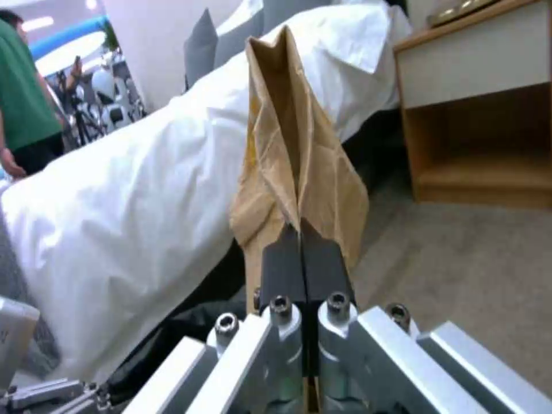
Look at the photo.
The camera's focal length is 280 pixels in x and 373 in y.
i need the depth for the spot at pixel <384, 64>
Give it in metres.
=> 0.84 m.
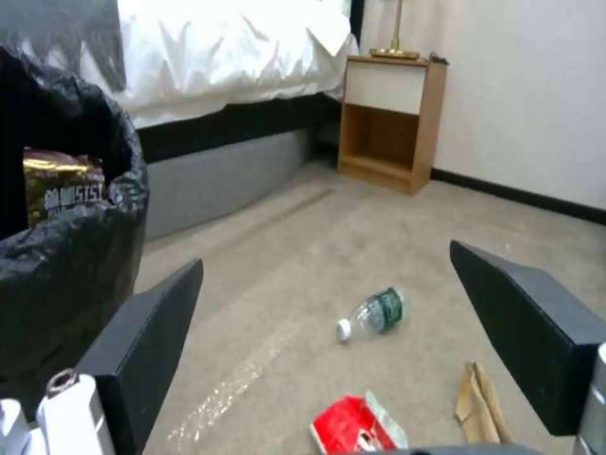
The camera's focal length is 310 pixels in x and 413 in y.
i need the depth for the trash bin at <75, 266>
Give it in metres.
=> 0.27 m.
